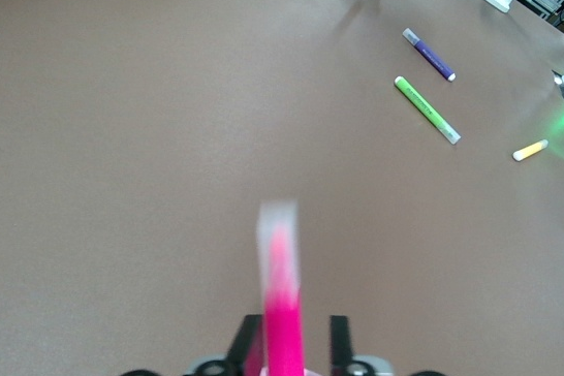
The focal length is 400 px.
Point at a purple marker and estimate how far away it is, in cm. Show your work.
Location: (411, 37)
Opposite edges: (404, 31), (454, 79)
Span in the image = √((454 − 404)² + (79 − 31)²) = 69 px
True span ≈ 13.3 cm
Distance from the camera = focal length × true span ÷ span in the image = 400 × 13.3 ÷ 69 = 77.1 cm
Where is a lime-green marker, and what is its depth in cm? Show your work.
Location: (402, 84)
Opposite edges: (396, 78), (457, 140)
Span in the image = √((457 − 396)² + (140 − 78)²) = 87 px
True span ≈ 12.9 cm
Distance from the camera = focal length × true span ÷ span in the image = 400 × 12.9 ÷ 87 = 59.3 cm
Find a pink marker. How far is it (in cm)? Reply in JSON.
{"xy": [280, 332], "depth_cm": 17.6}
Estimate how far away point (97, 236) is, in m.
0.270
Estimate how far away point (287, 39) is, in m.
0.549
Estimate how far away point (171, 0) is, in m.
0.481
